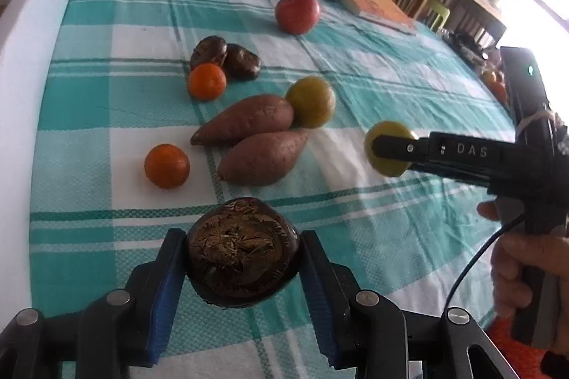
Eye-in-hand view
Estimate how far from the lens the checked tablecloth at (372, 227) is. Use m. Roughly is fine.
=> 0.25 m.
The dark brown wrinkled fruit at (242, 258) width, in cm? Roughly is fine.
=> 4 cm.
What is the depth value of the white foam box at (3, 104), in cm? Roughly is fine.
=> 14 cm.
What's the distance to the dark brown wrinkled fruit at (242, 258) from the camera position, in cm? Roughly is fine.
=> 10 cm.
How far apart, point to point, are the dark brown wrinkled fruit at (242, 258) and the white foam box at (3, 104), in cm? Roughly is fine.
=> 15 cm.
